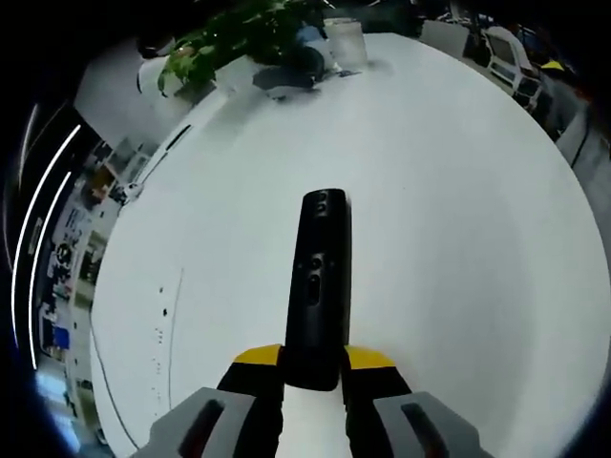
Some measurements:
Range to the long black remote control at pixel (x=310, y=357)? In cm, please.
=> 11.8 cm
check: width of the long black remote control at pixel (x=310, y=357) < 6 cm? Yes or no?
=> yes
